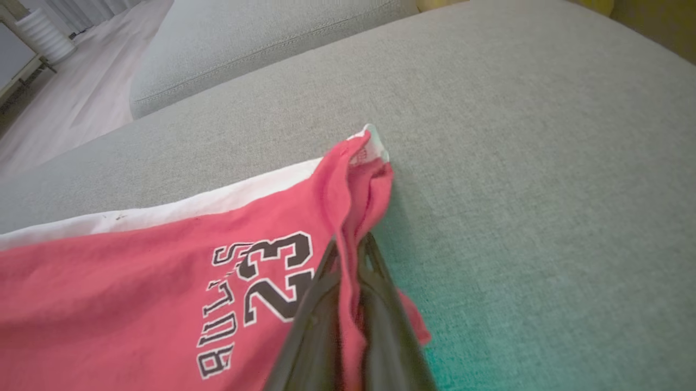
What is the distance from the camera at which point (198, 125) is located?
252 mm

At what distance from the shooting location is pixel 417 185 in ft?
0.523

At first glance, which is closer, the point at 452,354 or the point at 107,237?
the point at 452,354

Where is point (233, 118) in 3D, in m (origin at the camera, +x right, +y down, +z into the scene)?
(-0.105, -0.091, 0.243)

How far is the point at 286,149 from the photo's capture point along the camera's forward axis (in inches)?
7.89

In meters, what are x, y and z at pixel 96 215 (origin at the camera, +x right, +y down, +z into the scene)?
(-0.172, -0.001, 0.178)

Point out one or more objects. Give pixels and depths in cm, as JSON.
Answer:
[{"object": "garment", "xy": [162, 282], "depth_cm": 13.0}]

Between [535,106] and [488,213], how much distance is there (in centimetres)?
9.3

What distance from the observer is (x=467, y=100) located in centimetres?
18.9

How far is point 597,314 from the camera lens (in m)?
0.109

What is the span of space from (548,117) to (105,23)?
4.050 metres

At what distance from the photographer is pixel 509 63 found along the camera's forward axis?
0.204 m

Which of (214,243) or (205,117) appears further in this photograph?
(205,117)

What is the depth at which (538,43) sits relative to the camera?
21.3 centimetres

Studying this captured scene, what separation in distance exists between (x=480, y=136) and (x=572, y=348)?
0.403 feet

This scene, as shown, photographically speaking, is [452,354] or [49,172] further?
[49,172]

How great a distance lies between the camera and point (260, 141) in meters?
0.212

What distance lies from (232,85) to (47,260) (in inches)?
9.15
